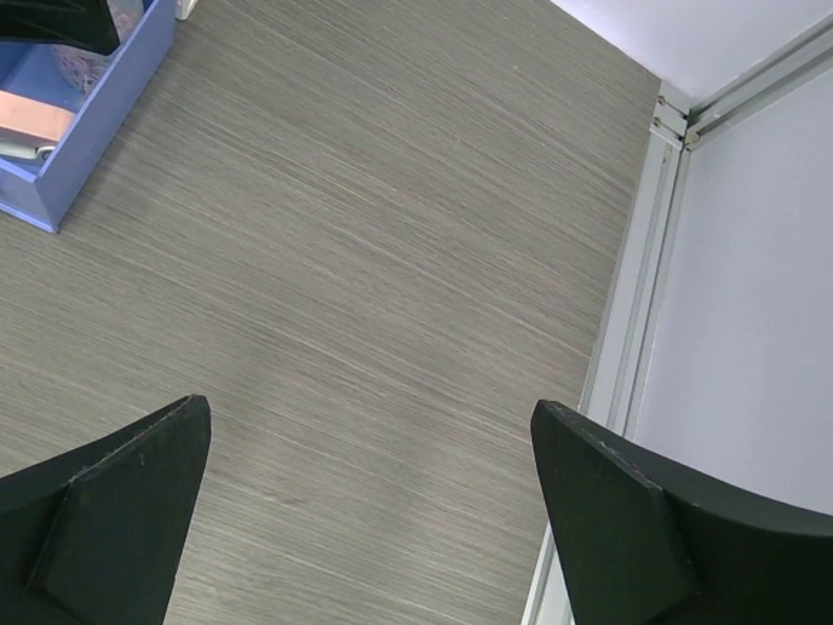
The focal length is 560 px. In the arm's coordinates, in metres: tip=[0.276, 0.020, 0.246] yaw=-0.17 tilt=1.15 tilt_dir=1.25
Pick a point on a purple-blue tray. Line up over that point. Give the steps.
Purple-blue tray: at (36, 193)
Where the gripper would land: (256, 452)
Error right in the image ≈ -0.131 m
Error up in the image ≈ 0.128 m
Image right, in the arm's axes = (cos(yaw), sin(yaw)) = (cos(-0.17), sin(-0.17)) = (0.986, -0.169)
Image up, in the arm's axes = (-sin(yaw), cos(yaw)) = (0.169, 0.986)
Move = error right × image right + error up × image up = -0.131 × (0.986, -0.169) + 0.128 × (0.169, 0.986) = (-0.108, 0.148) m
New position = tip + move = (0.276, 0.020) + (-0.108, 0.148) = (0.168, 0.168) m
Distance to move = √((-0.108)² + 0.148²) = 0.183 m
Lined up to begin with (within 0.02 m)? 0.183 ≥ 0.02, so no
